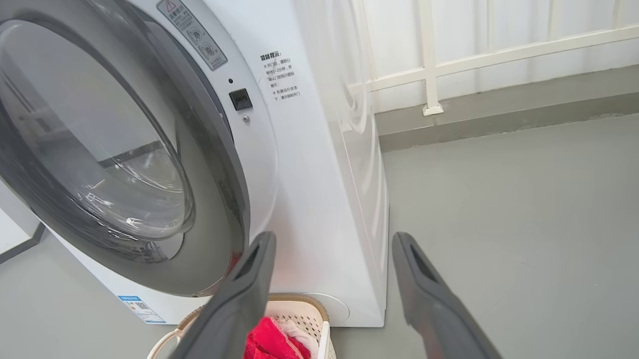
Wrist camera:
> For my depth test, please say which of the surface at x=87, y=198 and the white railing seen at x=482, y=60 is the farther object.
The white railing seen at x=482, y=60.
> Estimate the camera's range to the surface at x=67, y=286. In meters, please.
0.909 m.
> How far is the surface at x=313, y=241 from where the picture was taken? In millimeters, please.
421 mm.
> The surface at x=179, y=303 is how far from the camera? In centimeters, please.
60.2 cm.
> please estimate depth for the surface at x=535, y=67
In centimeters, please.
102.8 cm.
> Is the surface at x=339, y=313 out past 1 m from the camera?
No.
